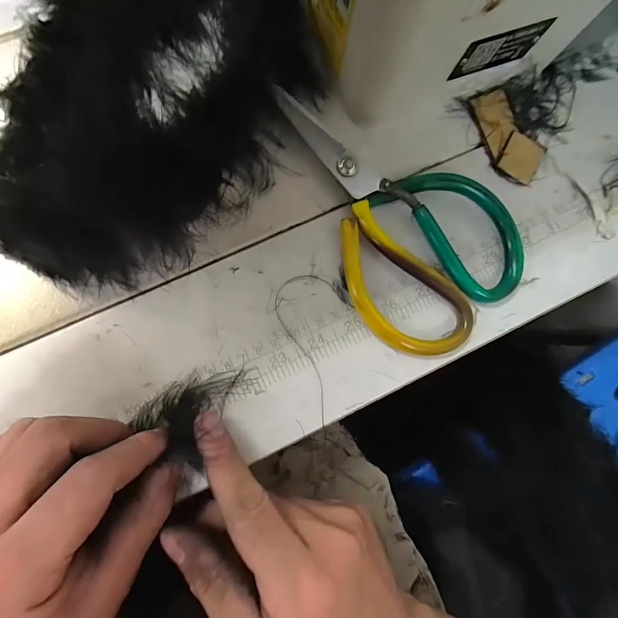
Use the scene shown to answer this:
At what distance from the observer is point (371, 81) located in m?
0.23

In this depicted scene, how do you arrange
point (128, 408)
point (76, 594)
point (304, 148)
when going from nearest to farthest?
point (76, 594) < point (128, 408) < point (304, 148)

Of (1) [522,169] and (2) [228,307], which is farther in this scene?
(1) [522,169]

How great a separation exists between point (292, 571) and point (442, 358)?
0.14 metres

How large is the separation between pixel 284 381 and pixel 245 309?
4.9cm

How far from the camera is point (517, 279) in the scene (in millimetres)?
230

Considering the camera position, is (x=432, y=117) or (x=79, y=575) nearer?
(x=79, y=575)

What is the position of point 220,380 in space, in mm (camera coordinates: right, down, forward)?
(-52, 42, 214)

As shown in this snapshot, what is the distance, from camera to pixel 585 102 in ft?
0.85

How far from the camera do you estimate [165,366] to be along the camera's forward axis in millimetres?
212

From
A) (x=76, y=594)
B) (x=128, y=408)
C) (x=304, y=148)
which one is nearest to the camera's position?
(x=76, y=594)

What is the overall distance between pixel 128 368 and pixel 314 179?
16.0cm

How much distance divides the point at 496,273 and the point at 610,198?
0.10 metres

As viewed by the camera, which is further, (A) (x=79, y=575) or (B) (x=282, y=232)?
(B) (x=282, y=232)

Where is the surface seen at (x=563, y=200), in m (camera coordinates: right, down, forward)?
(0.173, -0.074, 0.249)

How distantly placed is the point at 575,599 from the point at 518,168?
0.55 metres

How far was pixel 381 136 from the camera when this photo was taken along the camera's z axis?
241 mm

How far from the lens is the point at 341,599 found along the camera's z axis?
0.16 meters

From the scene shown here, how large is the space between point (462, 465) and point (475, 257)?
36.6 centimetres

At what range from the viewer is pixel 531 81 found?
10.01 inches

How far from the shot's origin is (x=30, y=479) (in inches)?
5.96

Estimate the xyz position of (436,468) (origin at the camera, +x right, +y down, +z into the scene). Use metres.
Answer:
(0.176, 0.221, 0.507)

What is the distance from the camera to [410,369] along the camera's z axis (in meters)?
0.23
